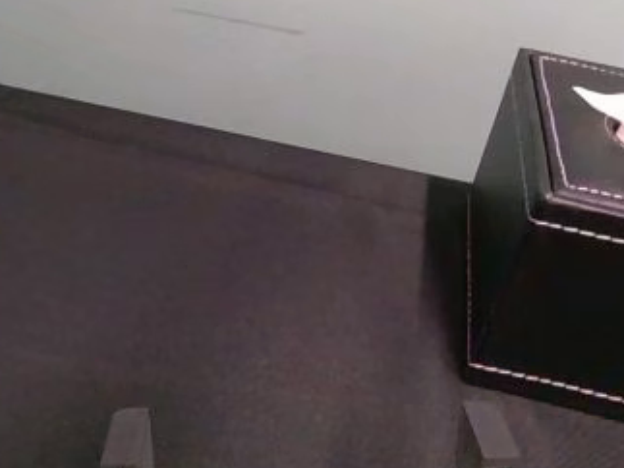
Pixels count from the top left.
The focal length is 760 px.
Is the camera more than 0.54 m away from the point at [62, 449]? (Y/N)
N.
